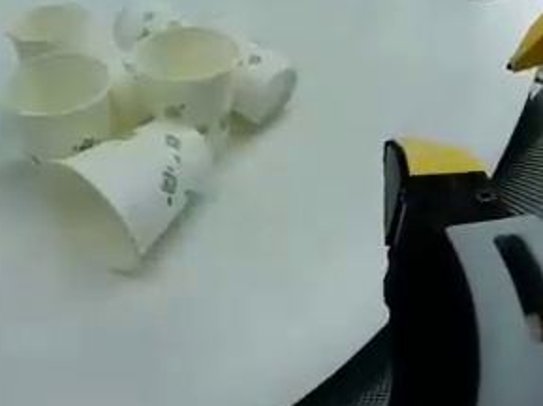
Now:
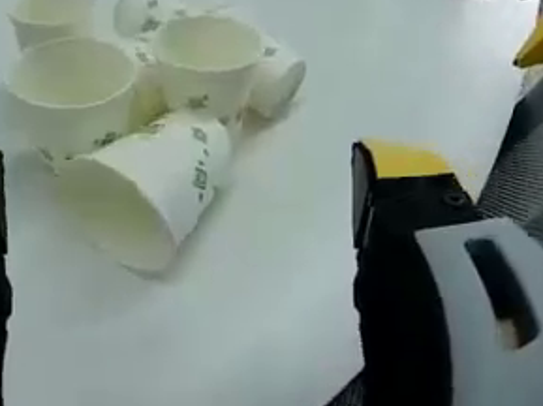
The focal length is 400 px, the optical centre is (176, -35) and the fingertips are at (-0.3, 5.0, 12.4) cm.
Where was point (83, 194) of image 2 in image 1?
[64, 195]
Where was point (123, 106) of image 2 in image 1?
[102, 114]
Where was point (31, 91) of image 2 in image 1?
[19, 101]
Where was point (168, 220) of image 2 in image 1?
[128, 224]
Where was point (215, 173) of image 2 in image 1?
[187, 179]
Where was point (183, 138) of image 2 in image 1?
[155, 144]
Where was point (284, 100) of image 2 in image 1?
[276, 106]
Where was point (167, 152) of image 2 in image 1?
[137, 158]
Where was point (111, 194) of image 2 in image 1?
[84, 197]
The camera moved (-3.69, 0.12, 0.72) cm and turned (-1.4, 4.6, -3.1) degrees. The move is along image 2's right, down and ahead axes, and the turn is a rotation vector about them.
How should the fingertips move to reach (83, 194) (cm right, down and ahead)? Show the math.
In image 1: (64, 195)
Lens distortion: too large to triangulate
Depth by eye ≈ 19.8 cm
Right of the camera ≈ -5.3 cm
Down from the camera ≈ 13.2 cm
From the fingertips = (right, down, depth) - fingertips = (-5.3, 13.2, 19.8) - (-0.3, 5.0, 12.4) = (-5.0, 8.2, 7.4) cm
Between the fingers? no
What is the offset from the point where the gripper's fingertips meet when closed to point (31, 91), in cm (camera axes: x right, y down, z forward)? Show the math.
In image 1: (19, 101)
Lens distortion: too large to triangulate
Depth by eye ≈ 22.6 cm
Right of the camera ≈ -9.0 cm
Down from the camera ≈ 7.8 cm
From the fingertips = (right, down, depth) - fingertips = (-9.0, 7.8, 22.6) - (-0.3, 5.0, 12.4) = (-8.7, 2.8, 10.2) cm
Between the fingers? no
